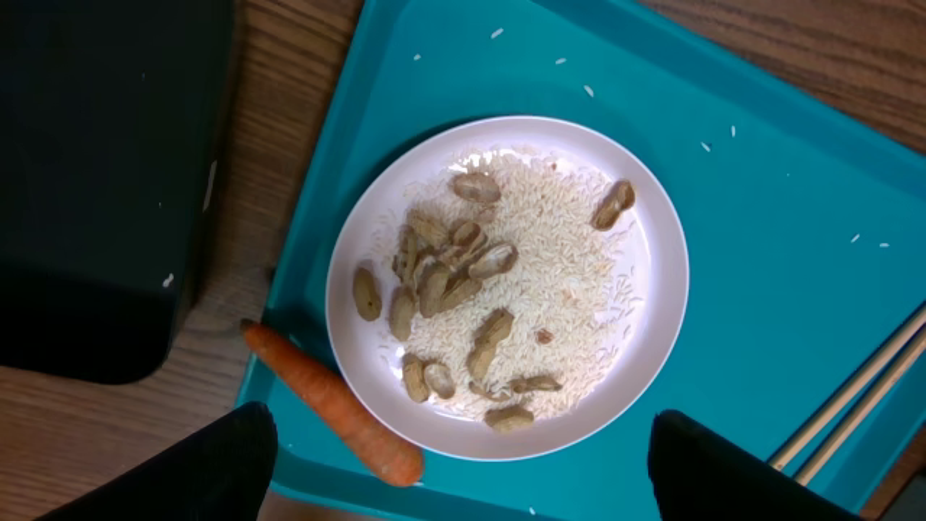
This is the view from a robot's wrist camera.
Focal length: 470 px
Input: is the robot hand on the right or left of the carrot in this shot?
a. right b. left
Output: a. right
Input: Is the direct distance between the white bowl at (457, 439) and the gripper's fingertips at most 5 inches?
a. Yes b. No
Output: b. No
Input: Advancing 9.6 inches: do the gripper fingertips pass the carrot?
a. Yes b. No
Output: a. Yes
